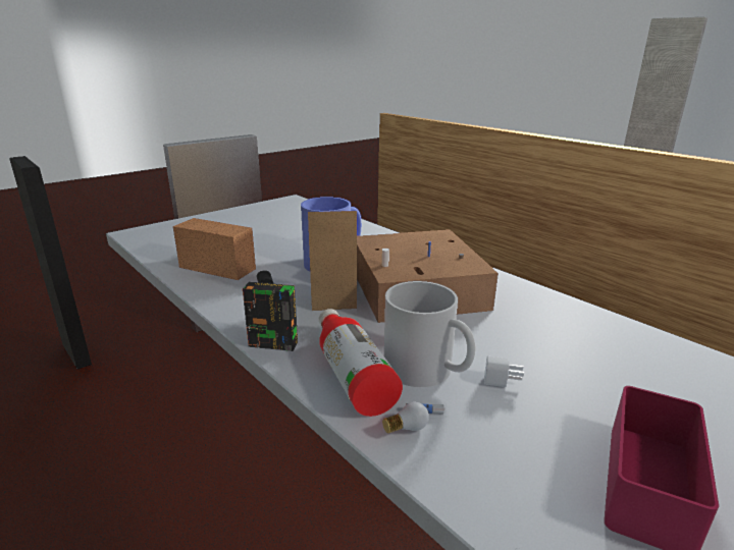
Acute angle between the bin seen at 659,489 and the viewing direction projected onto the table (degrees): 27
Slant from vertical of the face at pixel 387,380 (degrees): 0
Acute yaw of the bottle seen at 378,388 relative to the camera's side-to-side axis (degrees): 68
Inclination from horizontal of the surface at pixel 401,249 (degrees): 0
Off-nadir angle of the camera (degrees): 65
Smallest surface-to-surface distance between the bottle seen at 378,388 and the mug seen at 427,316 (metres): 0.01
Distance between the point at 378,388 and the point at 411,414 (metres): 0.05
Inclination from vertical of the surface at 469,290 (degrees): 0
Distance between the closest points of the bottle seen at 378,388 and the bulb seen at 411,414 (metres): 0.02
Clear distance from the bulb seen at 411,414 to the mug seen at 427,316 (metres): 0.06
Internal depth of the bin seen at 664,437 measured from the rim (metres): 0.06
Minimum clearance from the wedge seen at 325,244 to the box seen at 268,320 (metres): 0.10
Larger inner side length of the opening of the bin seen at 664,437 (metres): 0.14
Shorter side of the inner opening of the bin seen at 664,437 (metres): 0.07
